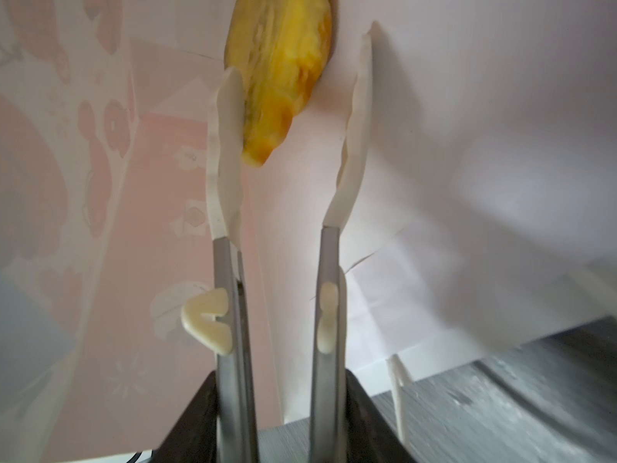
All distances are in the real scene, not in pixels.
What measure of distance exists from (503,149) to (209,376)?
0.398ft

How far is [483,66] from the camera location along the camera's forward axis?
95 millimetres

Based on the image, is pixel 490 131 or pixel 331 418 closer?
pixel 331 418

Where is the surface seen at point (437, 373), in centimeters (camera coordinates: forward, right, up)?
(12.5, 5.8, -6.1)

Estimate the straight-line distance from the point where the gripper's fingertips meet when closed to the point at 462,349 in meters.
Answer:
0.079

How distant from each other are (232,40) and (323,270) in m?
0.166

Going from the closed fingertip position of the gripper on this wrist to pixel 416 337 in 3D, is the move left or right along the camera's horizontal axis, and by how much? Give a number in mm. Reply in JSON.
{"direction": "right", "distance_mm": 63}

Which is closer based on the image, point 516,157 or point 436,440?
point 516,157

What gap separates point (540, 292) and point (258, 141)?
132 mm

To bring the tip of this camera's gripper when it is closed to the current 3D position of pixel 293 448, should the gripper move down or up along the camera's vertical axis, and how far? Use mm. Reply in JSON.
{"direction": "down", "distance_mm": 151}

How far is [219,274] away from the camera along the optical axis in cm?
9.3

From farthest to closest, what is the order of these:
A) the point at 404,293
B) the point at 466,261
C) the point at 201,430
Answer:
the point at 404,293 → the point at 466,261 → the point at 201,430

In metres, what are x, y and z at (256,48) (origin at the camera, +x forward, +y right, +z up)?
(0.148, -0.031, 0.099)

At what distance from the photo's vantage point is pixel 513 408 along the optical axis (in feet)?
0.337

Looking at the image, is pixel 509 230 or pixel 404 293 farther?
pixel 404 293

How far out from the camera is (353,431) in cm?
7.8

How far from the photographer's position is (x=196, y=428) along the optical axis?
0.208 feet

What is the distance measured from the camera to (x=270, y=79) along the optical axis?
0.140 metres

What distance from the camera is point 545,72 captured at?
0.084 m

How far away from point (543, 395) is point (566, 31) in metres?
0.104

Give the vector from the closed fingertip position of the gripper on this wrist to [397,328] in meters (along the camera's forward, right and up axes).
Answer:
(0.048, 0.057, 0.004)

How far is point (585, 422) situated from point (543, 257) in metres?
0.047

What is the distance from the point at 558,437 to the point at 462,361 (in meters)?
0.030

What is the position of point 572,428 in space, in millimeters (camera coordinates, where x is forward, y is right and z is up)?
(91, 82, -58)

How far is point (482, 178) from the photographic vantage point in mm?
101

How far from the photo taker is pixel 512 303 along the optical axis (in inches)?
3.94

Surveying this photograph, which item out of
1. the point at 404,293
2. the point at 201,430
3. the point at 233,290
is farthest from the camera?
the point at 404,293
